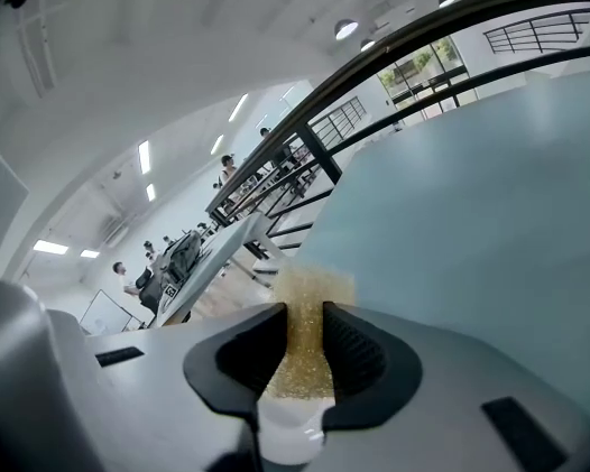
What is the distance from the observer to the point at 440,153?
226 millimetres

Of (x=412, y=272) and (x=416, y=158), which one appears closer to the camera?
(x=412, y=272)

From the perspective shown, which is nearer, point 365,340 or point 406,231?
point 365,340

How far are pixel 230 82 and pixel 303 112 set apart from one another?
2760 millimetres

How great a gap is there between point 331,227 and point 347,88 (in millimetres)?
511

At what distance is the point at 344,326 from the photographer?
3.19 inches

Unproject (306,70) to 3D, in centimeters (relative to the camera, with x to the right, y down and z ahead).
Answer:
(25.1, -436.4, 329.5)

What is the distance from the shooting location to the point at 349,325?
0.254 ft

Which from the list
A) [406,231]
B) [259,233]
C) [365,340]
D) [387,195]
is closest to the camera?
[365,340]

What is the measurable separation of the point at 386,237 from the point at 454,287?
0.344 feet

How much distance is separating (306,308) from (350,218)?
0.705 ft

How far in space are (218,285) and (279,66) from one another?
4.68 meters

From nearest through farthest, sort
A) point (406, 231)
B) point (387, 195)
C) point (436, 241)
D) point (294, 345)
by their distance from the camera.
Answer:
point (294, 345)
point (436, 241)
point (406, 231)
point (387, 195)

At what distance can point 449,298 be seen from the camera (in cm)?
10.7

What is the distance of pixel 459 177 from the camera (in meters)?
0.17

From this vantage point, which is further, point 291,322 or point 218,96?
point 218,96

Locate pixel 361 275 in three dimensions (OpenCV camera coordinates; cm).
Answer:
(7.7, 4.7, 18.9)

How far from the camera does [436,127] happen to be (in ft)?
0.94

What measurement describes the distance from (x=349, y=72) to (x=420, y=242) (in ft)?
1.89

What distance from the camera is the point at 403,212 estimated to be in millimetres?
208

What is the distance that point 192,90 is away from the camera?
169.4 centimetres

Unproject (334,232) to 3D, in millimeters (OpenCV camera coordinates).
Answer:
(68, -5, 283)

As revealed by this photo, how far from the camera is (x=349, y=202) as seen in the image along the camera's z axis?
321 millimetres
